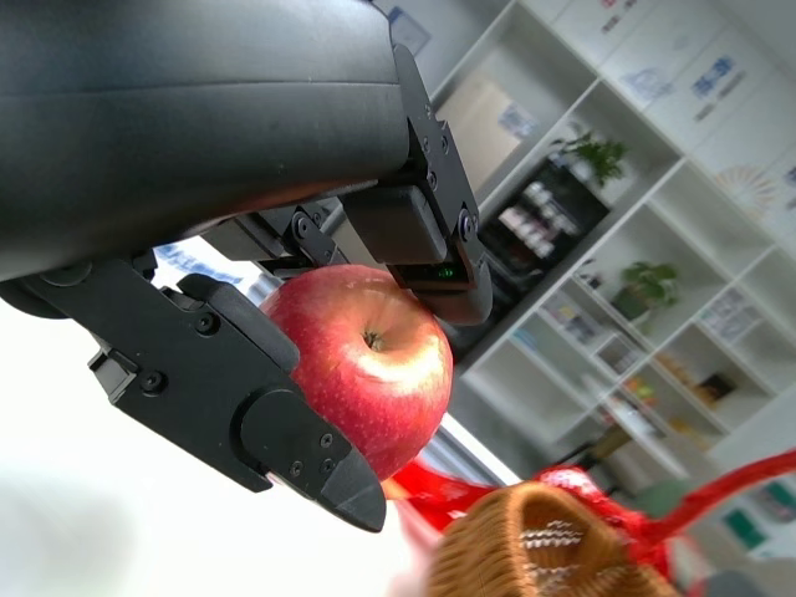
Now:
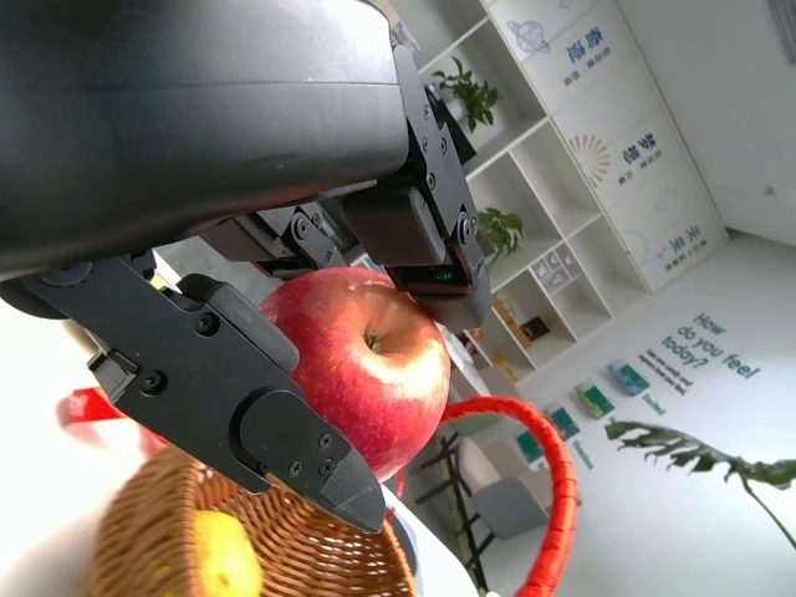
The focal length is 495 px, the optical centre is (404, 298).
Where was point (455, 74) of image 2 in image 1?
[575, 137]
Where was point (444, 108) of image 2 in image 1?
[567, 173]
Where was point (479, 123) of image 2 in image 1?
[608, 179]
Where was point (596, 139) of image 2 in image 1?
[749, 168]
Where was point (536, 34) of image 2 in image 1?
[655, 79]
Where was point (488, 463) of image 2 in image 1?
[697, 555]
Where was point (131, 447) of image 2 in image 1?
[394, 528]
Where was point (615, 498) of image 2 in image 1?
out of view
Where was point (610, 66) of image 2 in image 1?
[747, 90]
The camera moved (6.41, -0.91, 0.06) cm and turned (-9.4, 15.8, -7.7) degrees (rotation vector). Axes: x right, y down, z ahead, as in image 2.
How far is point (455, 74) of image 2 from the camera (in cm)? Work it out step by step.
Match in image 1: (575, 137)
Lens distortion: small
Without the rotation = (575, 137) rotated by (9.4, -15.8, 7.7) degrees = (463, 71)
Parallax in x = 463 - 455 = 8 px, too small to triangulate
Estimated depth ≈ 340.2 cm
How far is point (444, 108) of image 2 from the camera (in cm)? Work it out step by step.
Match in image 1: (567, 173)
Lens distortion: small
Without the rotation = (567, 173) rotated by (9.4, -15.8, 7.7) degrees = (450, 106)
Parallax in x = 450 - 444 = 6 px, too small to triangulate
Estimated depth ≈ 345.8 cm
